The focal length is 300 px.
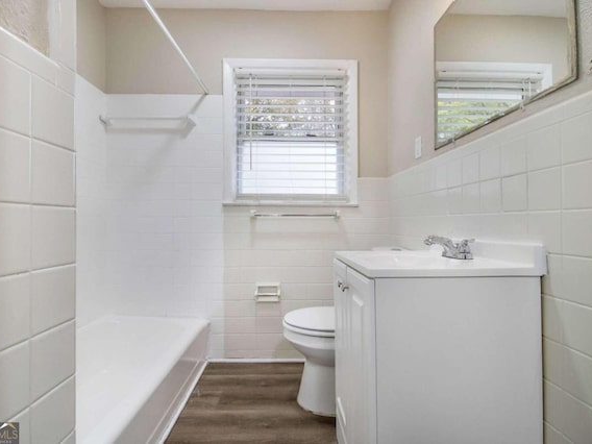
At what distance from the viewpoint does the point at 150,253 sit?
6.81ft

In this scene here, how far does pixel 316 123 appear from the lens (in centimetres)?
217

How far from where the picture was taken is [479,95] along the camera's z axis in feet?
3.76

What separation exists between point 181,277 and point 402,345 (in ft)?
5.53

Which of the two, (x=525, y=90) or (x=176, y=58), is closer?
(x=525, y=90)

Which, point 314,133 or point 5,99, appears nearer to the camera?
point 5,99

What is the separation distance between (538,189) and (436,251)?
0.57 m

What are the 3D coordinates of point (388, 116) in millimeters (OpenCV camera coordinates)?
(649, -749, 2133)

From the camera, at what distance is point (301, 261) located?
2.11m

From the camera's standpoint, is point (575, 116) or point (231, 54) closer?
point (575, 116)

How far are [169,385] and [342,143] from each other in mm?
1835

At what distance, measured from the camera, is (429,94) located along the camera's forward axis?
153cm

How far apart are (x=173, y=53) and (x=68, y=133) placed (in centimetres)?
189

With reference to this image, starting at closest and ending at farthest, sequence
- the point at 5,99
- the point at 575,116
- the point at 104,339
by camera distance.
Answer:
1. the point at 5,99
2. the point at 575,116
3. the point at 104,339

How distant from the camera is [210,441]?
1.32 meters

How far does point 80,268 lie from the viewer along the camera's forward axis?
5.93 ft

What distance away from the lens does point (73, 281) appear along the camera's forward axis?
591 mm

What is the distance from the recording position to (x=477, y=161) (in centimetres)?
114

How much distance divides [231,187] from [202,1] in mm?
1272

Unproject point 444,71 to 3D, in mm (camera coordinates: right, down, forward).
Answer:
(681, -693, 1394)

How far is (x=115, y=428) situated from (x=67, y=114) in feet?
3.30

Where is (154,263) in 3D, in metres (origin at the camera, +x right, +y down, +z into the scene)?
(-1.00, 0.29, 2.08)

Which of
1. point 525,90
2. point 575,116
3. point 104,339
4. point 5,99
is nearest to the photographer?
point 5,99
